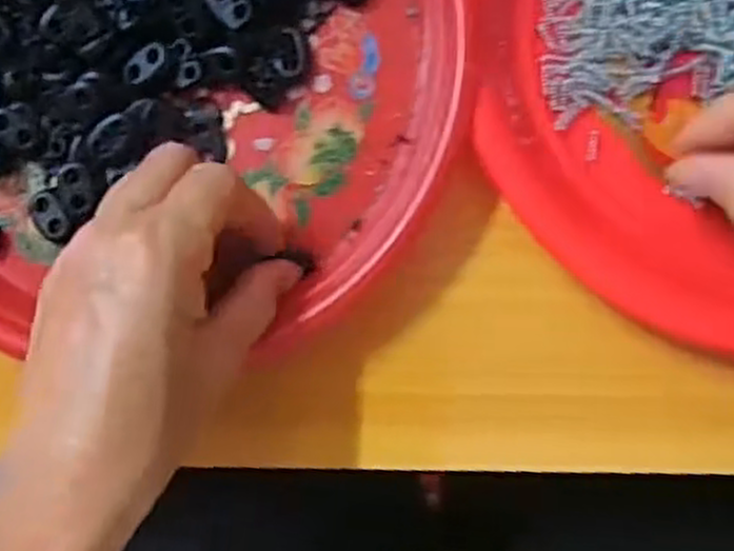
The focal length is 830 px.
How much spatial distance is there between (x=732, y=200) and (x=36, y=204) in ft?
0.805

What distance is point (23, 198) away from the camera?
1.033ft

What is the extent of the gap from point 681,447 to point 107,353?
0.215 metres

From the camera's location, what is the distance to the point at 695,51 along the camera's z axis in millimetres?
322

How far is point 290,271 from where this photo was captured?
1.010 feet

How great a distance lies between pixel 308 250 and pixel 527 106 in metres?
0.099

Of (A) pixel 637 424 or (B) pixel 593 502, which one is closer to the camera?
(A) pixel 637 424

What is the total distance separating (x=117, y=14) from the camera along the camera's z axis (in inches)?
11.55

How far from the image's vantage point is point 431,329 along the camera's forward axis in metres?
0.331

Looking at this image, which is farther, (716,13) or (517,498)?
(517,498)

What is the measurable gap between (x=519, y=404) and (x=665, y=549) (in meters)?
0.181

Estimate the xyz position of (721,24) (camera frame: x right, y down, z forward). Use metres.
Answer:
(0.127, -0.093, 0.320)

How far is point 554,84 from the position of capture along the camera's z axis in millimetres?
323

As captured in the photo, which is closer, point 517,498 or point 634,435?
point 634,435

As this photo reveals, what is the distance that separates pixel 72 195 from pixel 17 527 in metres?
0.126

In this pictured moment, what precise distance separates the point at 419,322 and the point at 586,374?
0.065 meters

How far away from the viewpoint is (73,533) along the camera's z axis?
229 mm

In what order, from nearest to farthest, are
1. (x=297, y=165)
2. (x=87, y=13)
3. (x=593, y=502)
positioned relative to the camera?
(x=87, y=13), (x=297, y=165), (x=593, y=502)

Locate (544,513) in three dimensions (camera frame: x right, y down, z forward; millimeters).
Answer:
(91, 125, 475)

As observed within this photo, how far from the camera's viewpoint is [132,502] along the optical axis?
23.6cm

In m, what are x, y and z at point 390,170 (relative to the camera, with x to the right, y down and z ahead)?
(0.007, -0.041, 0.321)

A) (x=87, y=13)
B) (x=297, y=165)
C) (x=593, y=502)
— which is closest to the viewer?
(x=87, y=13)

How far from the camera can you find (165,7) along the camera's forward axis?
0.296 metres
